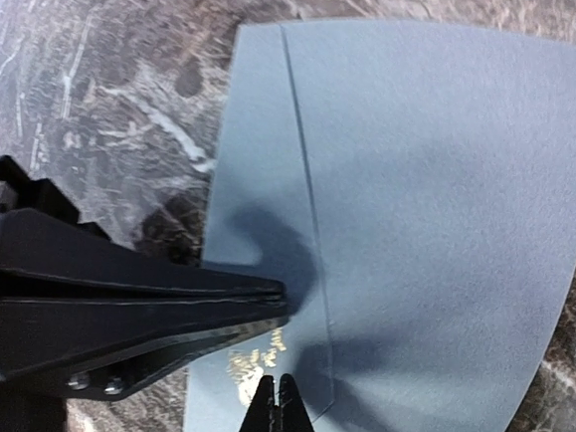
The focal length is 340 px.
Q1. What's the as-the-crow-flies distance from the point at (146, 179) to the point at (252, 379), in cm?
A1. 8.9

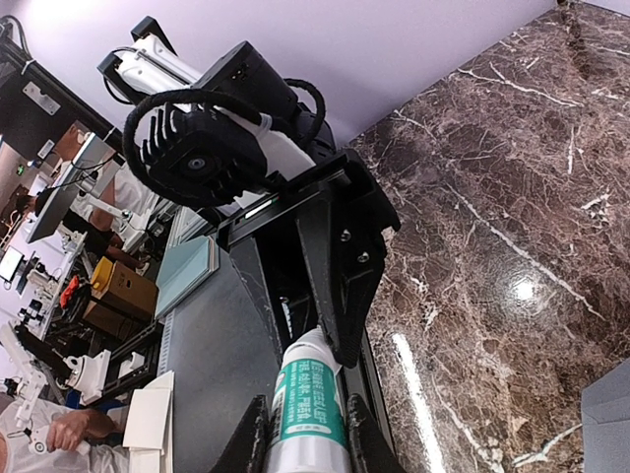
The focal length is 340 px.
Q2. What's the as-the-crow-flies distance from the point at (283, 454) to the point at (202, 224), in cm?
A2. 90.2

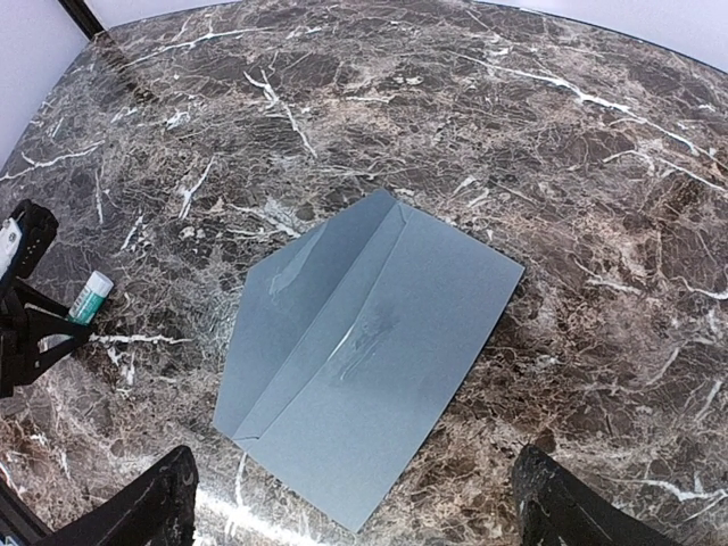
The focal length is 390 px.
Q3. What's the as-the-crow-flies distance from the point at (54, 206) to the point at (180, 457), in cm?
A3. 46.5

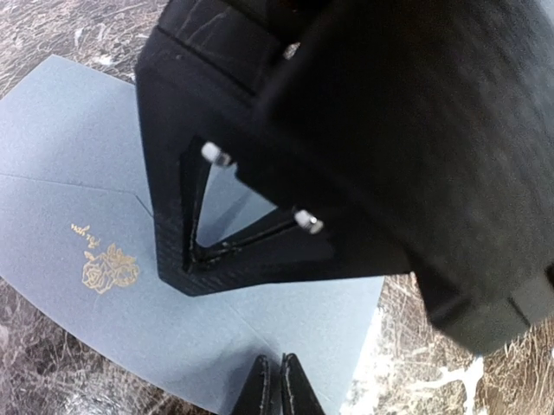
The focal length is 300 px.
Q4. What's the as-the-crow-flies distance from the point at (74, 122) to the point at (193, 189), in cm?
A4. 10.2

